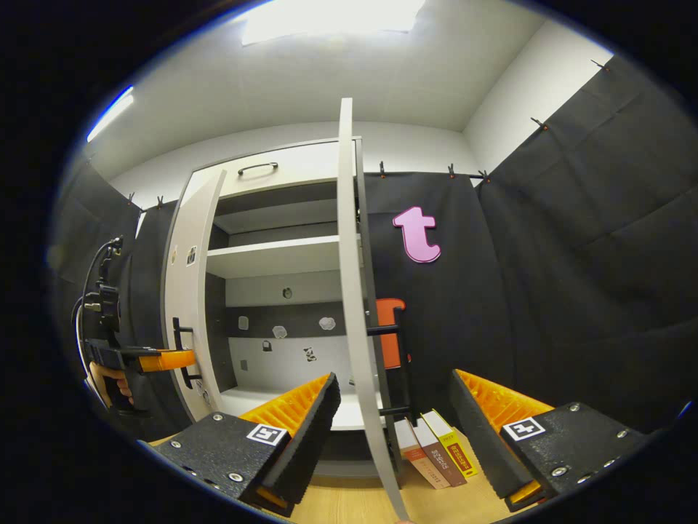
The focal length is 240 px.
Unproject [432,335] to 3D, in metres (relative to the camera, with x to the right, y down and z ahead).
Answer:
(0.320, 0.329, 0.825)

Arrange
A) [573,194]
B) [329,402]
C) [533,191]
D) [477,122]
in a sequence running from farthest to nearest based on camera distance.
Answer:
[477,122], [533,191], [573,194], [329,402]

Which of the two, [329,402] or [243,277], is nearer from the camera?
[329,402]

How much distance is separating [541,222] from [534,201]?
0.359ft

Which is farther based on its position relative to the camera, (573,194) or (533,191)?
(533,191)

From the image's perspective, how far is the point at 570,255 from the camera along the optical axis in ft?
1.729

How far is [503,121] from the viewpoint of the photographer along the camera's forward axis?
51.03 inches

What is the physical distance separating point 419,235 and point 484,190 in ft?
1.785

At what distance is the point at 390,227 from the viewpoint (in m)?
0.998

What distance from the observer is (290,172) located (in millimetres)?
540

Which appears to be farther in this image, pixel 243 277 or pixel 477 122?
pixel 477 122

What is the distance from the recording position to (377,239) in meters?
0.979

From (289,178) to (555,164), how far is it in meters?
0.926

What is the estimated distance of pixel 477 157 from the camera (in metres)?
1.844

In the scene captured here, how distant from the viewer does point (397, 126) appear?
204.9 centimetres

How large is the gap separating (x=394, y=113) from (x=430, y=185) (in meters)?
1.569

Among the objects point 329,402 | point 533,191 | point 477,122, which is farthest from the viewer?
point 477,122

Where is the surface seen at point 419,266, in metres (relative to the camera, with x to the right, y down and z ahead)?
(0.293, 0.022, 0.934)

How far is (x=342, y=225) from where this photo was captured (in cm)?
20.3

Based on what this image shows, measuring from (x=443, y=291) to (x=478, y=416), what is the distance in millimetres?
885

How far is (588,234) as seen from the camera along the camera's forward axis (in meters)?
0.440

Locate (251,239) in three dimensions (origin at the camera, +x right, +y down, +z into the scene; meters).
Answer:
(-0.370, -0.097, 0.820)

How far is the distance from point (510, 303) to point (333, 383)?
1.041 meters
